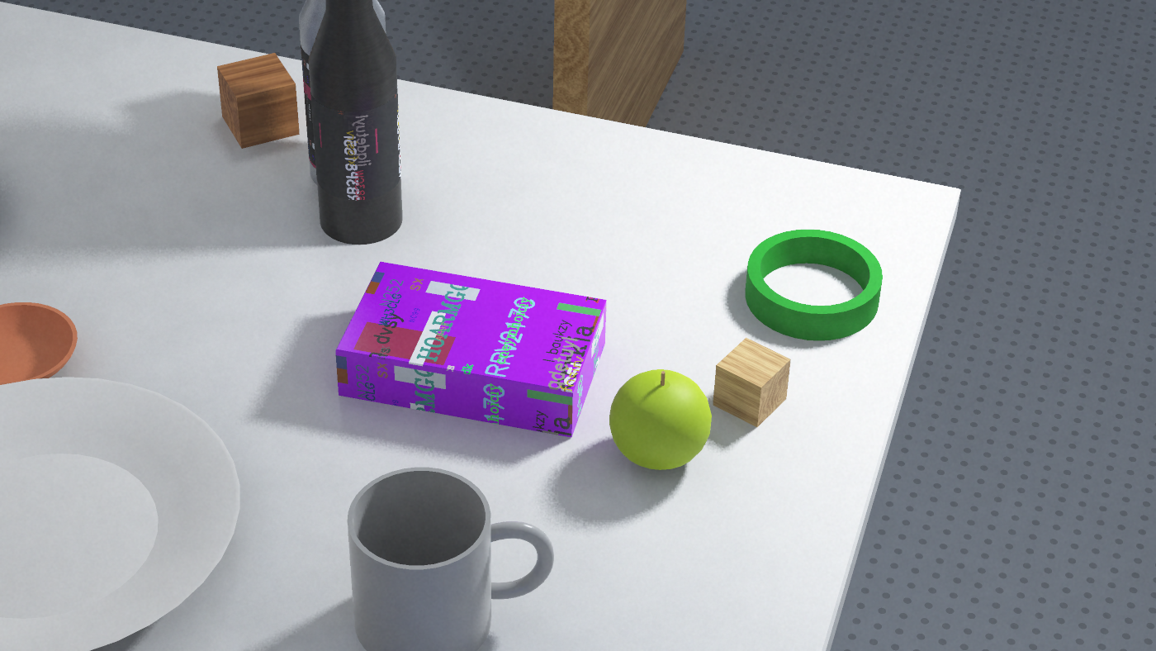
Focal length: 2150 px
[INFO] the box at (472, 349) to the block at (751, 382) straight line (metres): 0.2
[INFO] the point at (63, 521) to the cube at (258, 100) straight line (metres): 0.4
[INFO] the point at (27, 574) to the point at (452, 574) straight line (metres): 0.3
